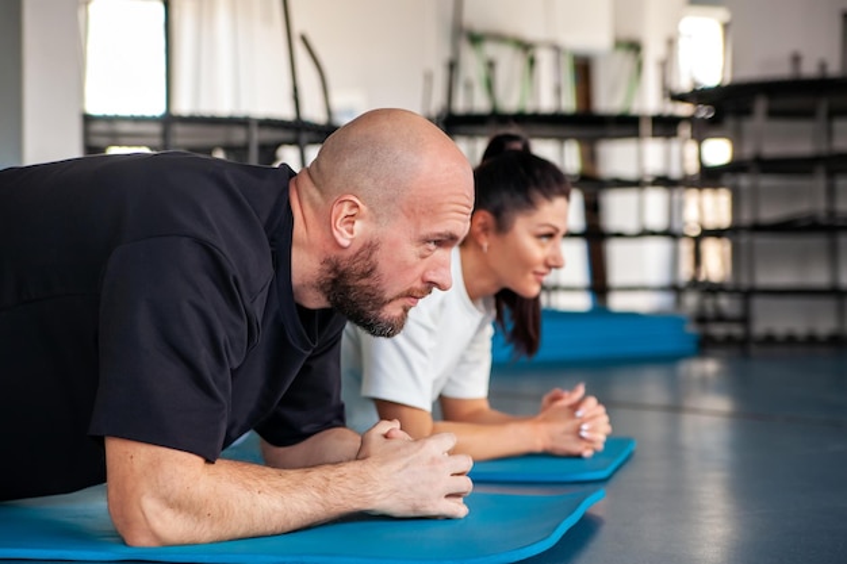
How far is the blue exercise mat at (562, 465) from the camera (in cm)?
267.0
